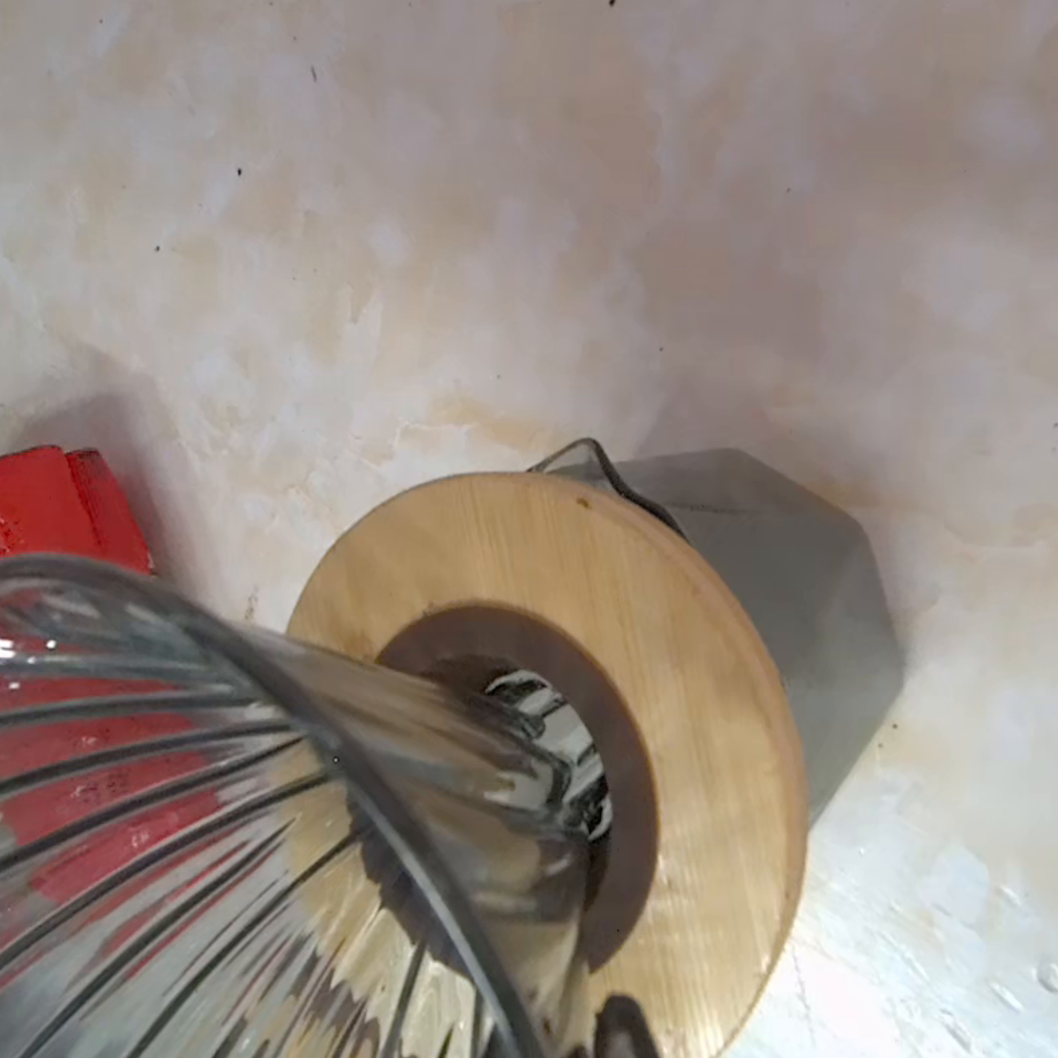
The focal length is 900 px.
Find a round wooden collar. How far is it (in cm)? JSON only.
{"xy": [516, 569], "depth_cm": 14.4}
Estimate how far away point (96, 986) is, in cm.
13.2
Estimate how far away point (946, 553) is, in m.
0.213
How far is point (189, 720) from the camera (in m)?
0.126
